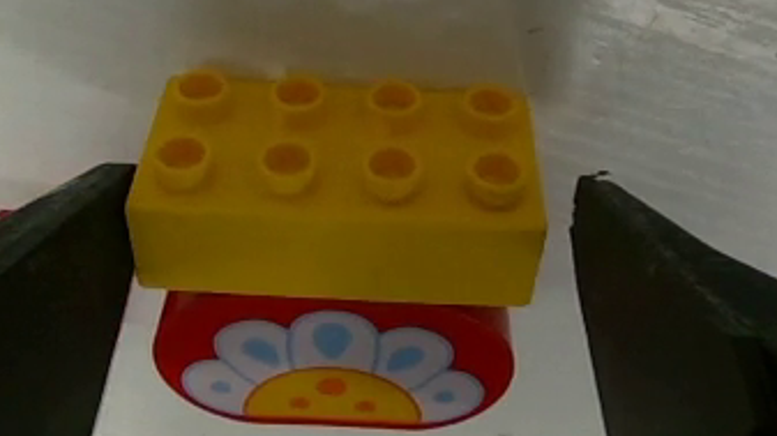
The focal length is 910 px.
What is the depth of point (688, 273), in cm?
9.8
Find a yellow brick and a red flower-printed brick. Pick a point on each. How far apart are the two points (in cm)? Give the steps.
Yellow brick: pixel (335, 183), depth ≈ 13.5 cm
Red flower-printed brick: pixel (333, 361), depth ≈ 15.2 cm
Gap in the image plane ≈ 3.2 cm
Depth gap = 15.2 − 13.5 = 1.7 cm
Straight-line distance = √(gap in the image plane² + depth gap²) = √(3.2² + 1.7²) = 3.6 cm
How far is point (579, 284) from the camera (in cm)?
14.2
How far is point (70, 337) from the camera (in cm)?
11.9
